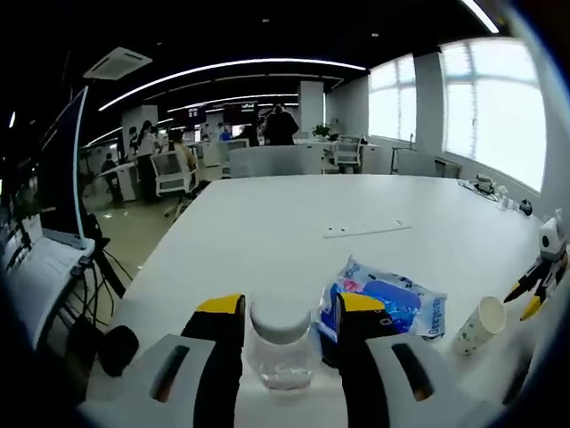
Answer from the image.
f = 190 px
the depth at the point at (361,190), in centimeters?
78.2 cm

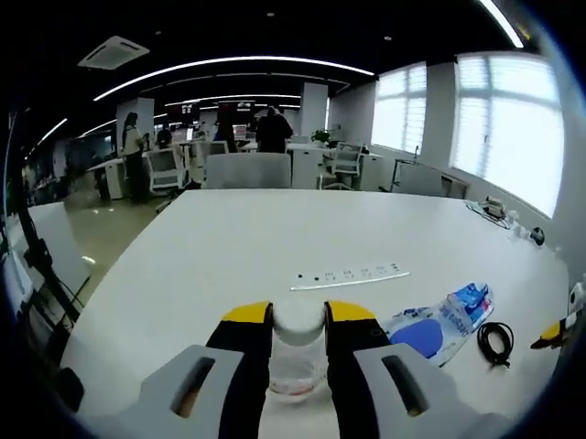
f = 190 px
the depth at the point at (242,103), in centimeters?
269.8 cm

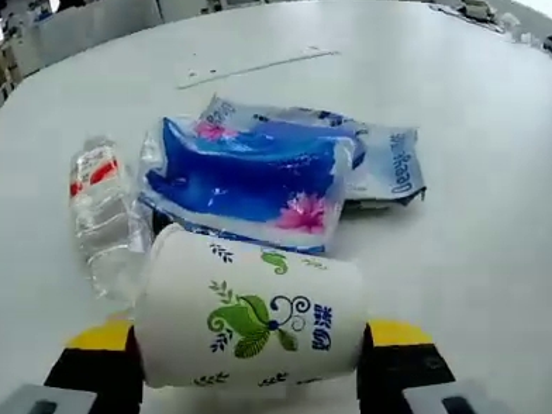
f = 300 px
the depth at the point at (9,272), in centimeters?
18.2 cm

